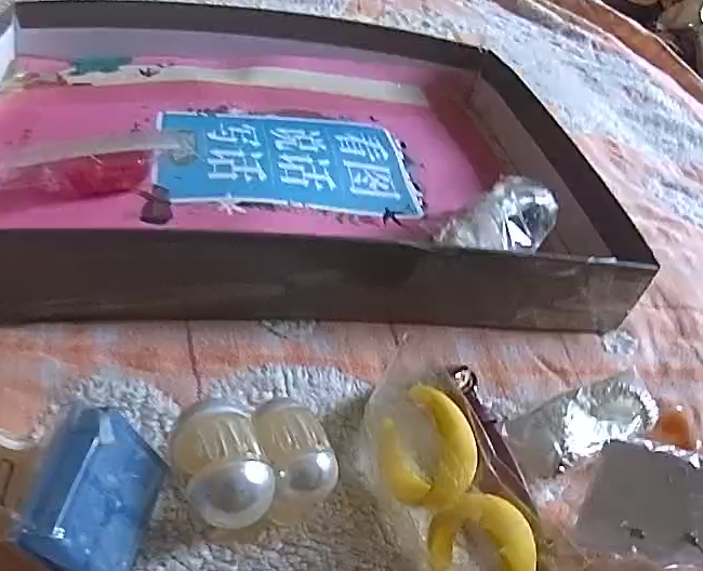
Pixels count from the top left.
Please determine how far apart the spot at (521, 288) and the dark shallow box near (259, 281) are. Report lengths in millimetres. 101 mm
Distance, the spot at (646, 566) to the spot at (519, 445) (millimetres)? 64 mm
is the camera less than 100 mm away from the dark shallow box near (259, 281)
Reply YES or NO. NO
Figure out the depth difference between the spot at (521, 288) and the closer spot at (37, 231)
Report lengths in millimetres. 64 mm
